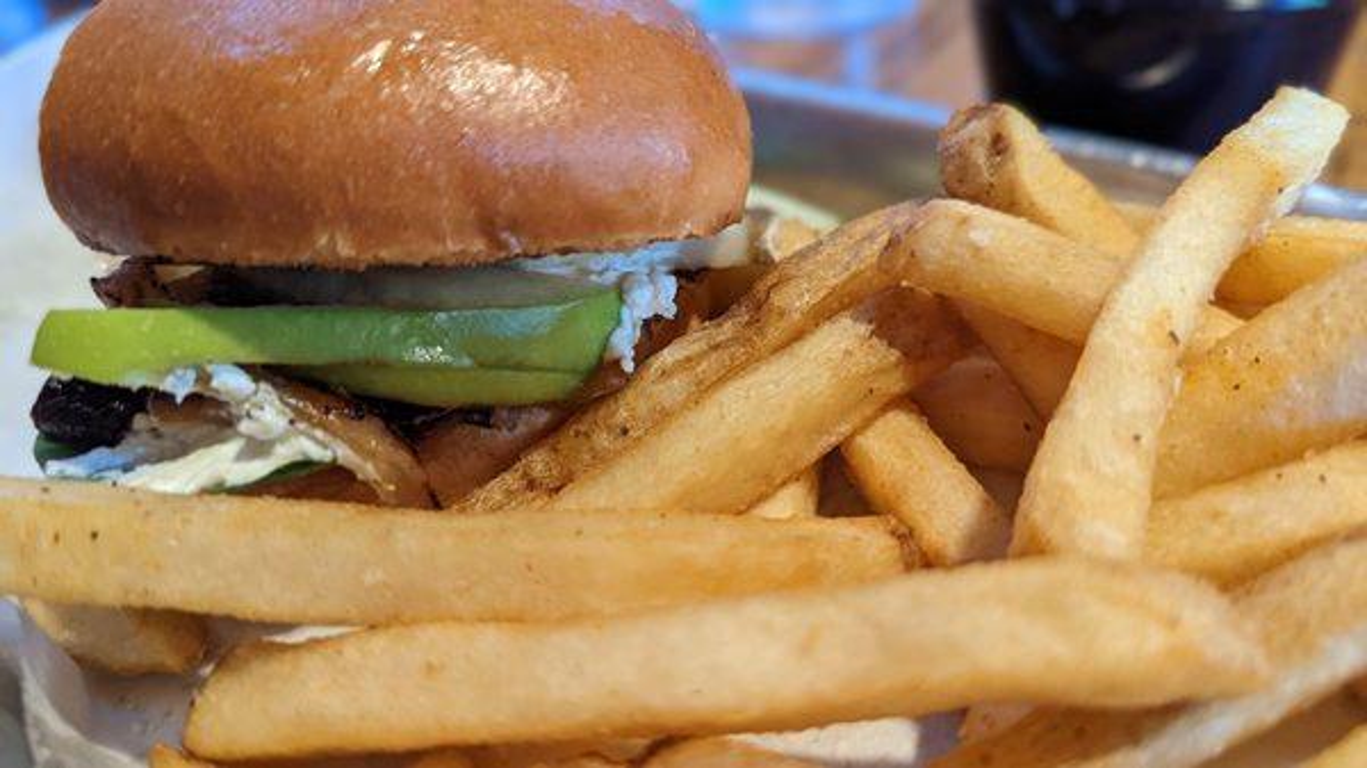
Let's figure out how wide the french fry near (1158, 327) is. I need it in centimeters. Reply in plain English. -> The breadth of the french fry near (1158, 327) is about 1 centimetre.
